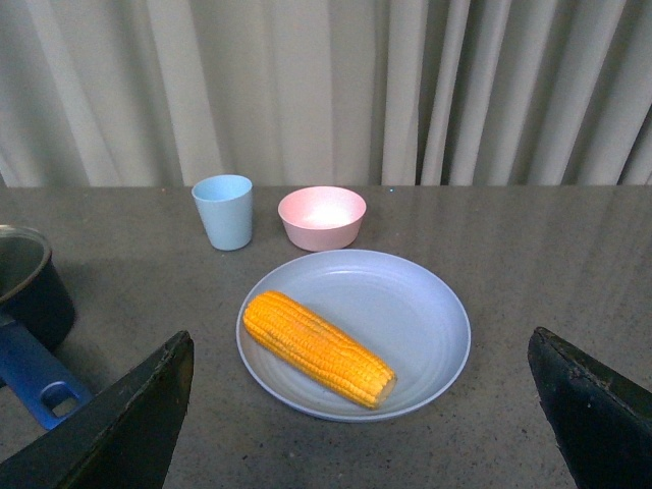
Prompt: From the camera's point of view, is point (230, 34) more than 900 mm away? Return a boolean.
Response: False

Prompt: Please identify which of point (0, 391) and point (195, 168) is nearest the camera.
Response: point (0, 391)

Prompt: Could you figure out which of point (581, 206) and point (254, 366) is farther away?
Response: point (581, 206)

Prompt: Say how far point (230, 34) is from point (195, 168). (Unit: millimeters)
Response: 231

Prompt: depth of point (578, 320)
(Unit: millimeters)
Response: 441

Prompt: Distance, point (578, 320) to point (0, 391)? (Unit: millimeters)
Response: 583

